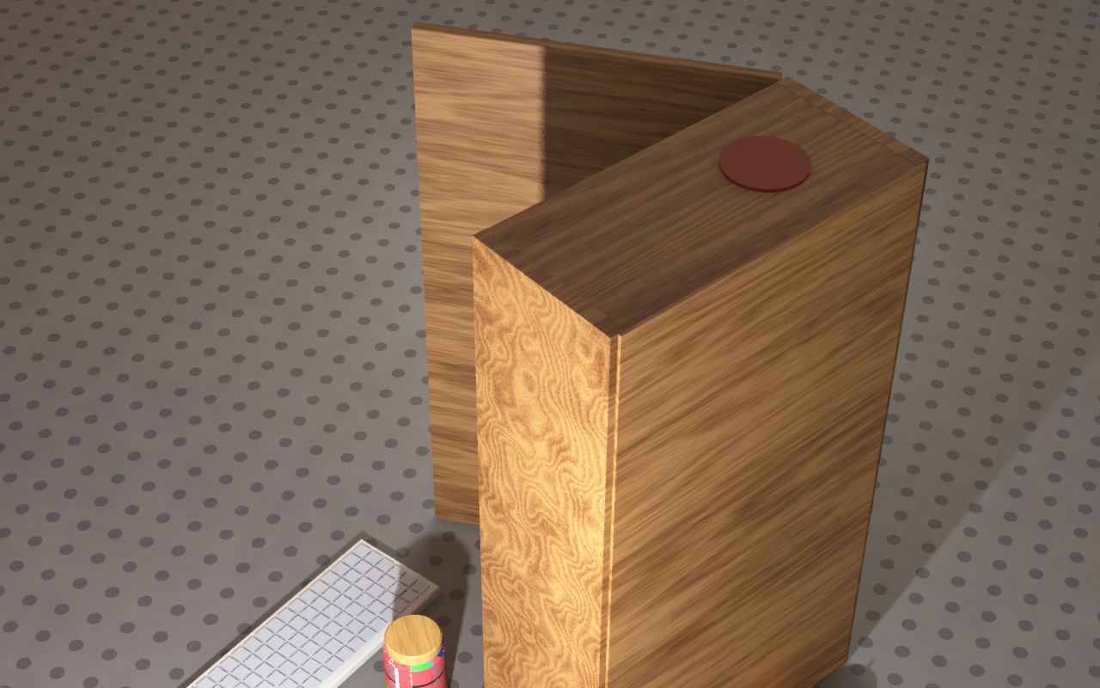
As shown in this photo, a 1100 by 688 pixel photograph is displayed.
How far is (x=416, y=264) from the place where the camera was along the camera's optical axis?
2.81 m

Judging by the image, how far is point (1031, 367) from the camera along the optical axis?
263.9 centimetres

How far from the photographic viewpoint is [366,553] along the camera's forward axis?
2.35 meters

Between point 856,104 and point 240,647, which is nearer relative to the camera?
point 240,647

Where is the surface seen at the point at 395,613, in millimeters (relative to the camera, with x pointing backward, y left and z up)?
(-2271, 184, -321)

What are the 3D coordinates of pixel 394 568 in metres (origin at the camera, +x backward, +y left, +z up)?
(-2.327, 0.189, -0.273)

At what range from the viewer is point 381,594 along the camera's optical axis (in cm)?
229.7

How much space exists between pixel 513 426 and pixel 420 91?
1.368ft

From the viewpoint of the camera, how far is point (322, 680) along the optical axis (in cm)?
219.4

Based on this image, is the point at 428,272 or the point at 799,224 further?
the point at 428,272

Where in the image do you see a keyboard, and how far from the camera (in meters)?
(326, 625), 2.261 meters

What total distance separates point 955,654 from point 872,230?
699 millimetres

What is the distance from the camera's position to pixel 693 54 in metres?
3.25

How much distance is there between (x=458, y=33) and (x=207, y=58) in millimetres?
1391

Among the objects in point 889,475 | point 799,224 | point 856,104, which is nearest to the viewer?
point 799,224

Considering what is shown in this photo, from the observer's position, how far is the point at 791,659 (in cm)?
212.9

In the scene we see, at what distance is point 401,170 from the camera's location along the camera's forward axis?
2985mm

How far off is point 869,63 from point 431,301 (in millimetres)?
1318

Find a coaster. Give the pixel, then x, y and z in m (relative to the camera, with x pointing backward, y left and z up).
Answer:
(765, 163), at (-1.761, -0.199, 0.166)
